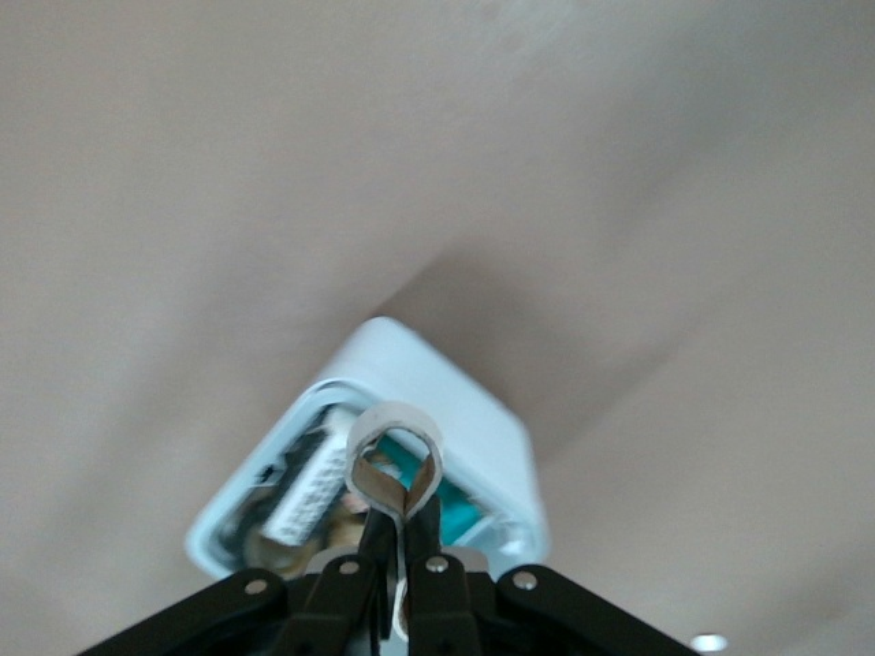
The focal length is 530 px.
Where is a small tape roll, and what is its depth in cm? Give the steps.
Location: (372, 484)
Edge pixels: (346, 460), (442, 460)
Span in pixels = 442 - 346 = 96 px
Actual span: about 2.9 cm
Distance from the camera = focal length * actual span / span in pixels = 530 * 2.9 / 96 = 16.0 cm
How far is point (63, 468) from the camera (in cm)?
42.4
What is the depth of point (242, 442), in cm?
40.2
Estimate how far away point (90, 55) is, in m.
0.315
